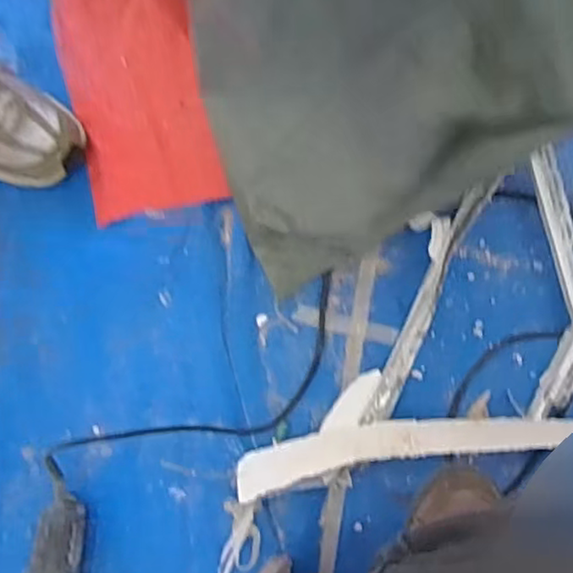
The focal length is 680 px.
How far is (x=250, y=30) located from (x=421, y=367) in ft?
1.26

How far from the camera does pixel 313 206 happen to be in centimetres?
68.7

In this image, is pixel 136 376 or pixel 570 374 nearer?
pixel 570 374

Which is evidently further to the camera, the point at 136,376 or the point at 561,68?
the point at 136,376

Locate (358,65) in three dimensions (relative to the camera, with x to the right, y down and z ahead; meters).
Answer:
(0.058, -0.168, 0.552)

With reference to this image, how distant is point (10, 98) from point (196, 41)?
0.764 feet

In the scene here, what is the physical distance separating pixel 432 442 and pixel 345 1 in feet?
1.35

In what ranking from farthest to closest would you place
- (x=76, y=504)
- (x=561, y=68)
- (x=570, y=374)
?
(x=76, y=504)
(x=570, y=374)
(x=561, y=68)

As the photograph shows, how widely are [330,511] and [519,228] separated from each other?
1.262 ft

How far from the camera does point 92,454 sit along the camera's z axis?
80.5 centimetres

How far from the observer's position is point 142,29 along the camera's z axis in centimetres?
83.0

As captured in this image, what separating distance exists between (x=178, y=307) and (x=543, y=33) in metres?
0.51

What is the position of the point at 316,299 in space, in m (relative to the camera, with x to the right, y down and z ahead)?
(0.036, 0.019, 0.774)

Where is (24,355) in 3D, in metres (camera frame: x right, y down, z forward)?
(-0.309, 0.088, 0.827)

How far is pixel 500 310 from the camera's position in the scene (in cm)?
74.2

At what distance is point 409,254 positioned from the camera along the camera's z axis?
760mm

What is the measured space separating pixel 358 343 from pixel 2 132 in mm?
448

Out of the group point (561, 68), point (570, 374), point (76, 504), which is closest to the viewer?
point (561, 68)

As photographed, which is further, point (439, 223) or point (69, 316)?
point (69, 316)

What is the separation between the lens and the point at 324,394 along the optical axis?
77.0 centimetres

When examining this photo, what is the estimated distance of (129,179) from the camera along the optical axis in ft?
2.71

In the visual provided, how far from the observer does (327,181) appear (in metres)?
0.66

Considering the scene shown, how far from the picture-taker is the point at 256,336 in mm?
785
